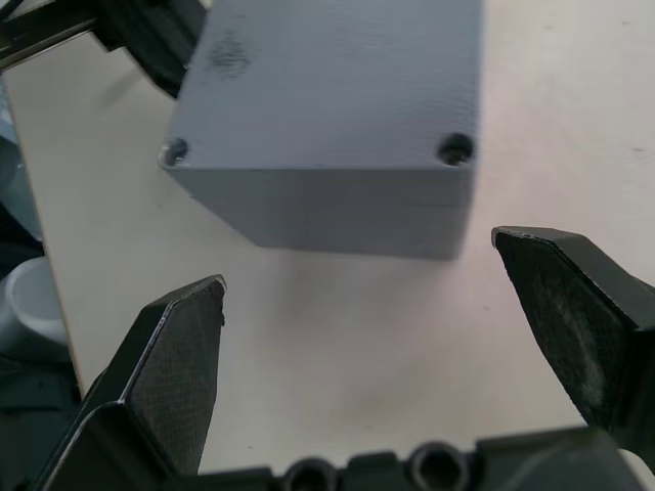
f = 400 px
| range to the spot at pixel x=452, y=335 | 119 mm. |
| the spot at pixel x=245, y=344 distance to camera | 129 mm. |
| straight-line distance the spot at pixel x=406, y=131 to the spot at pixel x=531, y=262 | 39 mm. |
| real distance the spot at pixel x=453, y=103 to the spot at pixel x=204, y=34 | 71 mm. |
| camera range to the spot at pixel x=453, y=103 | 84 mm. |
| the spot at pixel x=379, y=90 camera range | 90 mm. |
| measured depth of the spot at pixel x=531, y=262 | 86 mm. |
